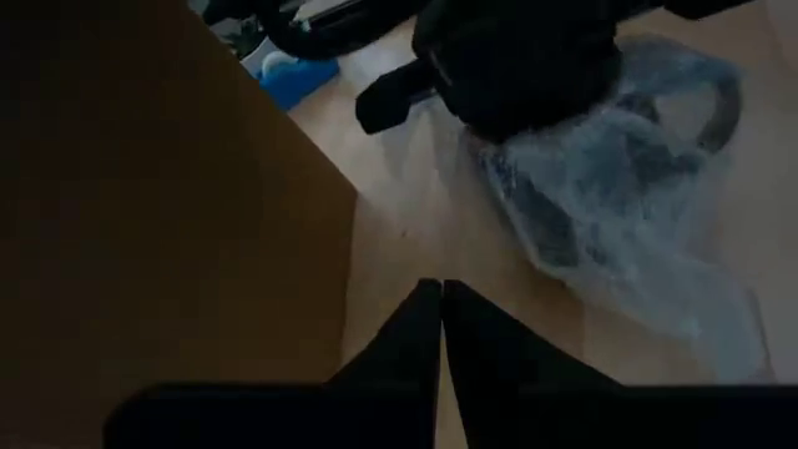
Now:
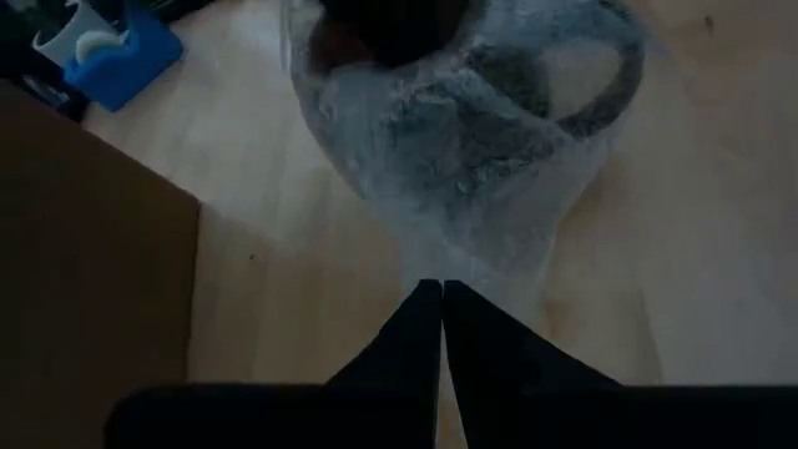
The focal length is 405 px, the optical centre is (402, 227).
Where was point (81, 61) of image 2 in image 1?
[266, 72]
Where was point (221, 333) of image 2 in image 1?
[374, 292]
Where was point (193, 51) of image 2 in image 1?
[350, 70]
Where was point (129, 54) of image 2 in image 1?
[298, 70]
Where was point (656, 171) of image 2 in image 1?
[777, 197]
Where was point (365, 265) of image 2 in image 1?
[503, 251]
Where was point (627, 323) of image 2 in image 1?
[739, 316]
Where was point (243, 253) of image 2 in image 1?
[395, 233]
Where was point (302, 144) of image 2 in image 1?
[448, 151]
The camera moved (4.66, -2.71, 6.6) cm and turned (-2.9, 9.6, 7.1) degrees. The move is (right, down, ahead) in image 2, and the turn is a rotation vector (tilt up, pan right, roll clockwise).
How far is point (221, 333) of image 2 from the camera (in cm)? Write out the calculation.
In image 1: (374, 292)
Lens distortion: small
With the camera's turn undone = (374, 292) rotated by (2.9, -9.6, -7.1) degrees = (312, 280)
Disparity in x = 312 - 221 = 91 px
Pixels from centre = 312 - 402 = -90 px
Depth = (focal length * move right - pixels from centre * move ahead) / disparity = (405 * 4.66 - (-90) * 6.6) / 91 = (1887.3 - (-594)) / 91 = 2481.3 / 91 = 27.3 cm
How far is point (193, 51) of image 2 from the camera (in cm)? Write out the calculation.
In image 1: (350, 70)
Lens distortion: small
With the camera's turn undone = (350, 70) rotated by (2.9, -9.6, -7.1) degrees = (255, 51)
Disparity in x = 255 - 193 = 62 px
Pixels from centre = 255 - 402 = -147 px
Depth = (focal length * move right - pixels from centre * move ahead) / disparity = (405 * 4.66 - (-147) * 6.6) / 62 = (1887.3 - (-970.2)) / 62 = 2857.5 / 62 = 46.1 cm
